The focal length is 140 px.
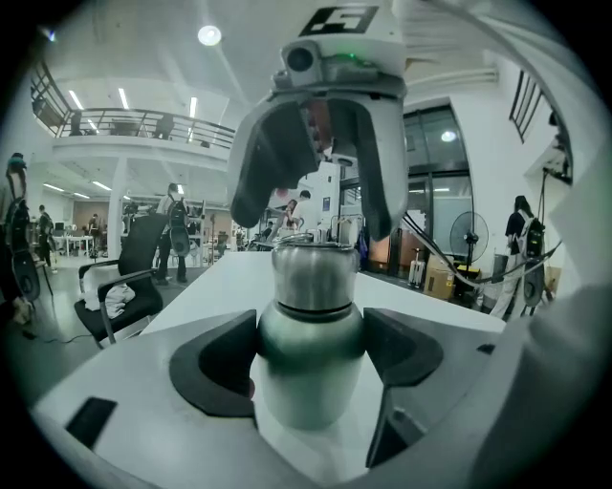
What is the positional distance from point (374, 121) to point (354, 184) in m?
4.579

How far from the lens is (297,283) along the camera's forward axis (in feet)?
0.225

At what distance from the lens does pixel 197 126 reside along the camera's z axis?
2.429m

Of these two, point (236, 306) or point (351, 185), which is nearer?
point (236, 306)

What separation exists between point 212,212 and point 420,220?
534.8 centimetres

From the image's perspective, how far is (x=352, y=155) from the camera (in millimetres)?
122

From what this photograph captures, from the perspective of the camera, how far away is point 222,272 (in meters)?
0.485

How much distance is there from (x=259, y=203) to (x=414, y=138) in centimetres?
454.8

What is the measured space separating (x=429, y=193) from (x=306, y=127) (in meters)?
3.953

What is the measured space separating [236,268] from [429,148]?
440.6 cm

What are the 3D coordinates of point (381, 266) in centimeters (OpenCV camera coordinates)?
(187.5, 63.6, 352.3)

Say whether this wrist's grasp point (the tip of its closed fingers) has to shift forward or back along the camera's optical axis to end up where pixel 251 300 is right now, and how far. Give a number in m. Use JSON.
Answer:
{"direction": "forward", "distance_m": 0.190}

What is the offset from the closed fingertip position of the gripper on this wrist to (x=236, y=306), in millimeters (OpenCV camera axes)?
(-158, 78, 155)

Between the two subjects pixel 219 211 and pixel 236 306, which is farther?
pixel 219 211

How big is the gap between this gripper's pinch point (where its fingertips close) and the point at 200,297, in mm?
315

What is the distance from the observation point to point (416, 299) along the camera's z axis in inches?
12.33

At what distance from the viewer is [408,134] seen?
108.68 inches

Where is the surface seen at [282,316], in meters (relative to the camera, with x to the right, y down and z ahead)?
(-0.014, 0.040, 0.072)

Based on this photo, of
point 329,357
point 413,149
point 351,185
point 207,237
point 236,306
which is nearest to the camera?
point 329,357

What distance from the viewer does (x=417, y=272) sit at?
8.040 feet

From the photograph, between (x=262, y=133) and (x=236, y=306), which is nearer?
(x=262, y=133)

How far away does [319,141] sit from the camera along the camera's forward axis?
0.387 ft

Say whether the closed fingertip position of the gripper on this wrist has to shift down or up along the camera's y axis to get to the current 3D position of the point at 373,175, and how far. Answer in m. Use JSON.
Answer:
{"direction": "up", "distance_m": 0.081}

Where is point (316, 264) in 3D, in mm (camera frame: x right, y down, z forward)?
(4, 10, 67)

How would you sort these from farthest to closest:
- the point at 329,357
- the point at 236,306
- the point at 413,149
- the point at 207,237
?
the point at 207,237 → the point at 413,149 → the point at 236,306 → the point at 329,357

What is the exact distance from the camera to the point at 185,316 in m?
0.191

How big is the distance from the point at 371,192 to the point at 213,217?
4.507 meters
